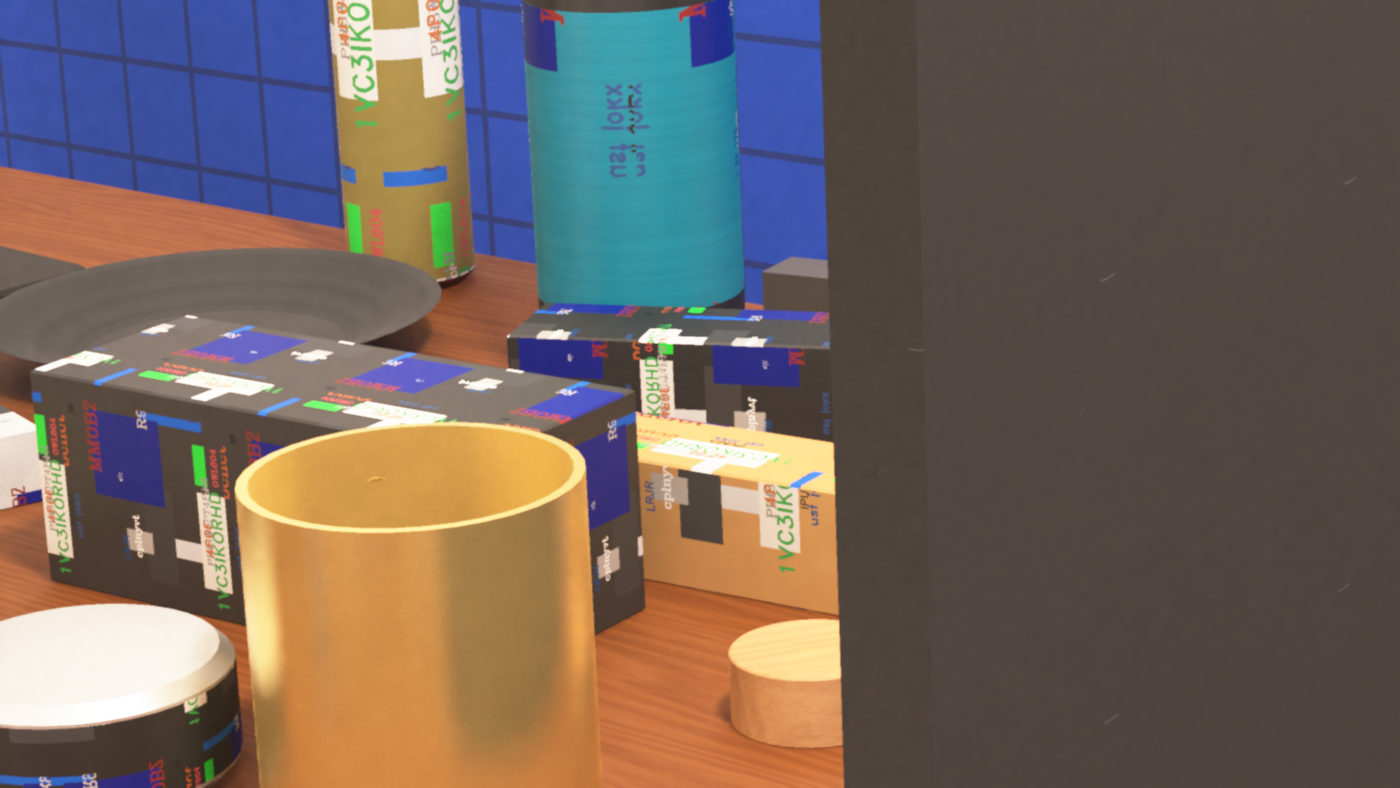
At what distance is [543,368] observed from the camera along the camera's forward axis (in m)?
1.20

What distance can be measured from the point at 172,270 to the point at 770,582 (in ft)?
1.47

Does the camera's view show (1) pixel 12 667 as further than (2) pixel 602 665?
No

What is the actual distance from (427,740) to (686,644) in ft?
0.56

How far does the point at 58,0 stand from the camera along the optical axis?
2.04 metres

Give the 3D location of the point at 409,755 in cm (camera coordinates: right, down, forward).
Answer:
(-7.4, 9.2, 88.0)

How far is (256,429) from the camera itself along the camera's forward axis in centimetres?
103.9

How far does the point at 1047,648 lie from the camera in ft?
2.04

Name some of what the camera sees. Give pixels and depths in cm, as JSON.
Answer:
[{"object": "plate", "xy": [218, 292], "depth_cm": 141.5}, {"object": "mug", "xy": [421, 610], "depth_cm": 86.9}]

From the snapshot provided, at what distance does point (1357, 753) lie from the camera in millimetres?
721

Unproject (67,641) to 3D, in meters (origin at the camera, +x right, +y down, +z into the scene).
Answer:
(-0.175, 0.069, 0.959)

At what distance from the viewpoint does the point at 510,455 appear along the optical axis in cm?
94.2

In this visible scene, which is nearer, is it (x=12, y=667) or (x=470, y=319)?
(x=12, y=667)

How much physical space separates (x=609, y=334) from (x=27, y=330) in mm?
282

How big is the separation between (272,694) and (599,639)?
0.547 ft

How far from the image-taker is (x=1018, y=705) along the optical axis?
61.8 centimetres

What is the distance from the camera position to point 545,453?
932 mm

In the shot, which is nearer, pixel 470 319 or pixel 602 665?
pixel 602 665
